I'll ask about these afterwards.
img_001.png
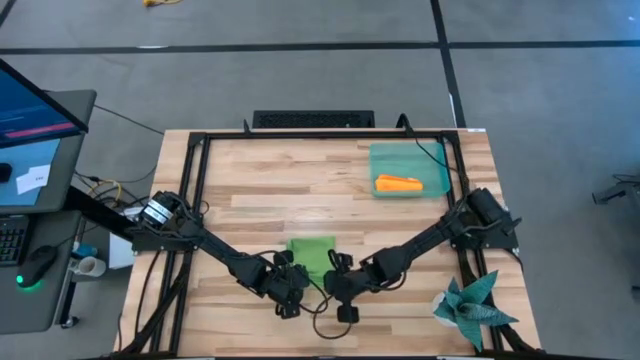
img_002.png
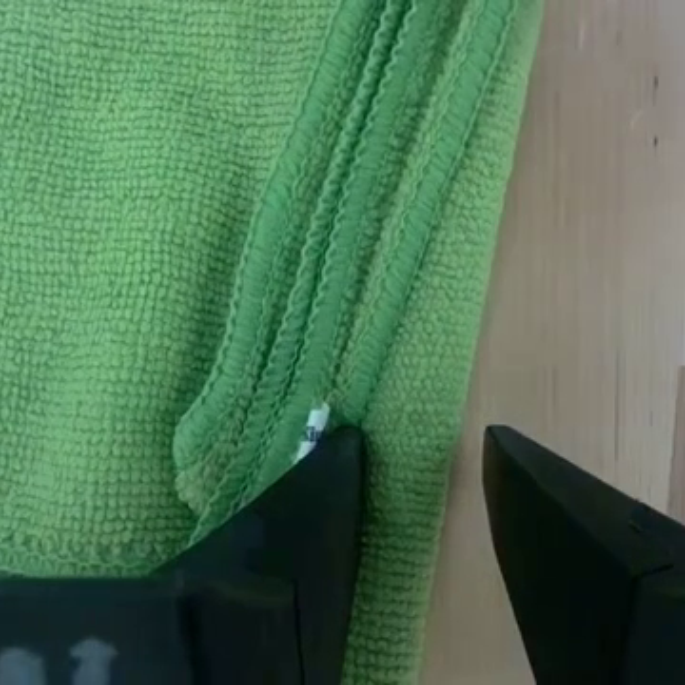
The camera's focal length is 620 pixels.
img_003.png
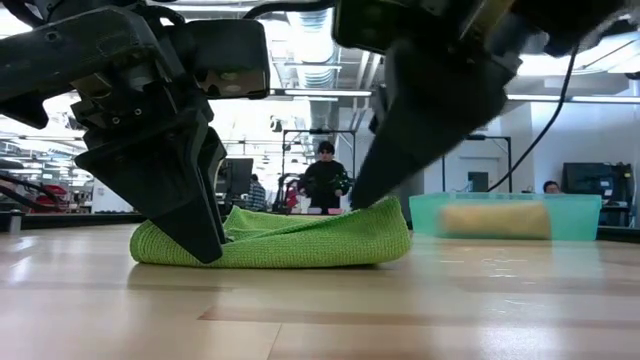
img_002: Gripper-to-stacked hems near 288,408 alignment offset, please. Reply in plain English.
Shift 23mm to the left and 8mm up.
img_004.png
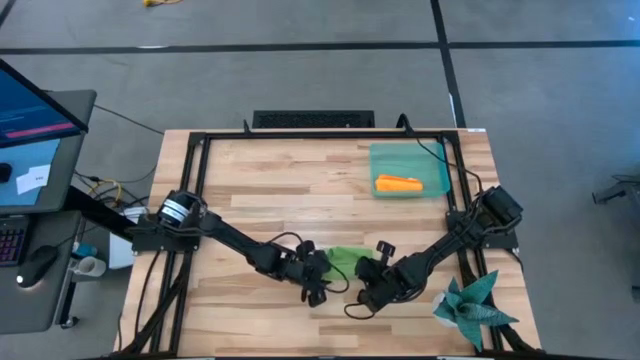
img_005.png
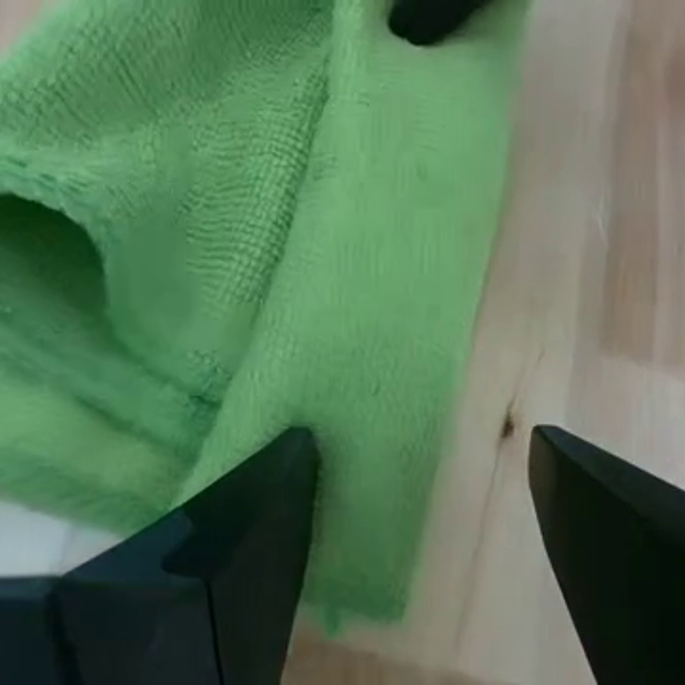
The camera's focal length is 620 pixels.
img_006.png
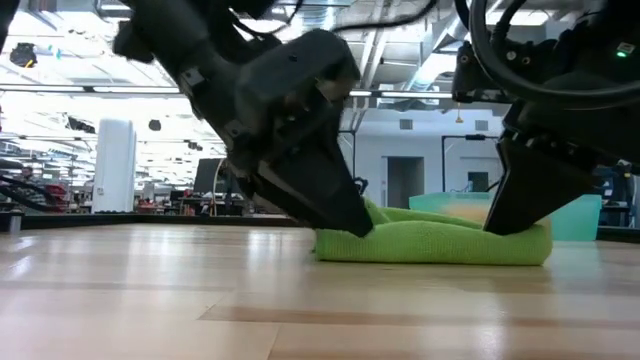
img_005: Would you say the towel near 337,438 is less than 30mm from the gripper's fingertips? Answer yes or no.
Yes.
